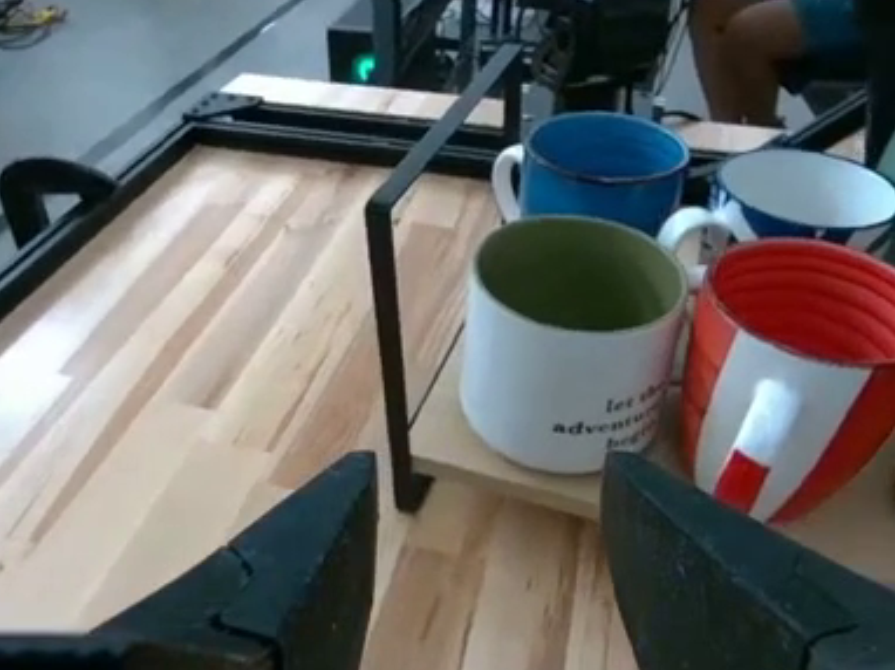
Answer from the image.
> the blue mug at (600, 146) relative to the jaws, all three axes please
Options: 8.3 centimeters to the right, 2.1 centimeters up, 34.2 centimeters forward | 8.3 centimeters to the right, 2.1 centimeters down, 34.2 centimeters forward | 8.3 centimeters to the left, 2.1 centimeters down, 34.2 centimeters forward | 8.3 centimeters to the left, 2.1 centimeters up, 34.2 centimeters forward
8.3 centimeters to the right, 2.1 centimeters up, 34.2 centimeters forward
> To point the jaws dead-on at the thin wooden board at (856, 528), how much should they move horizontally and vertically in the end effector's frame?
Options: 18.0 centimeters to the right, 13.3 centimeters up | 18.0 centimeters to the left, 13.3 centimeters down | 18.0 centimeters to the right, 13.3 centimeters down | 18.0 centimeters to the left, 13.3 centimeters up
18.0 centimeters to the right, 13.3 centimeters down
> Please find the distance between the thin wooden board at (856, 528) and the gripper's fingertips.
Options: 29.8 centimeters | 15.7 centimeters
29.8 centimeters
